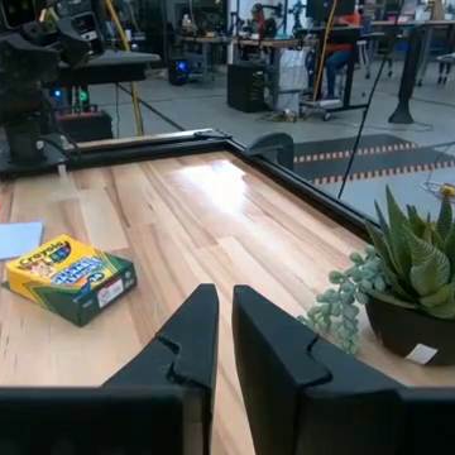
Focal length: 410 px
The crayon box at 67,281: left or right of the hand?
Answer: left
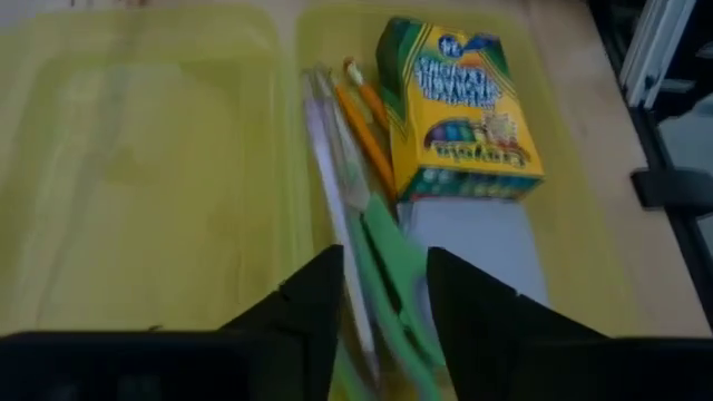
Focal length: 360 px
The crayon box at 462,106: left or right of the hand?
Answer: right
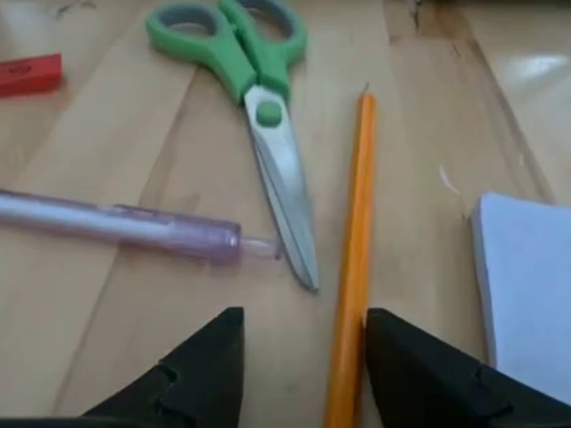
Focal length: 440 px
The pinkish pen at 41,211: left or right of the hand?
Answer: left
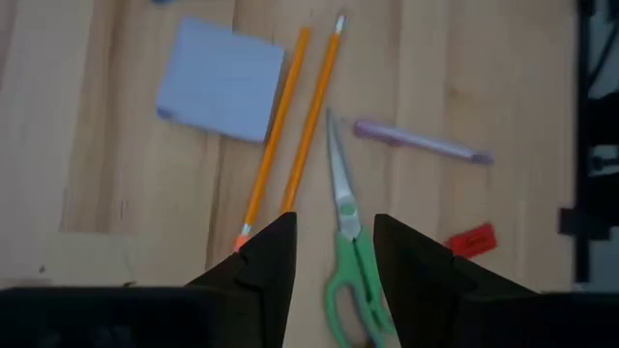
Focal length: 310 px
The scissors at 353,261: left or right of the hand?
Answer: right
